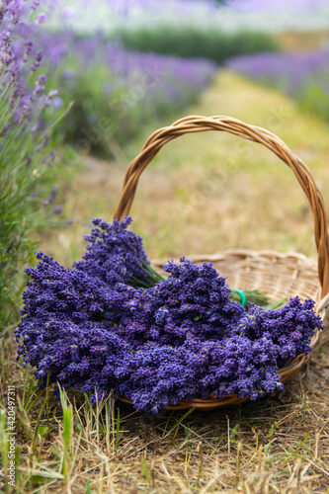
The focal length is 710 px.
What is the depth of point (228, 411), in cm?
104.0
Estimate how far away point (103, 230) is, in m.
1.095
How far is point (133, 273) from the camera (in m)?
1.087
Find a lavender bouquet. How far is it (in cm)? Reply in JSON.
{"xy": [152, 327], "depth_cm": 104.3}
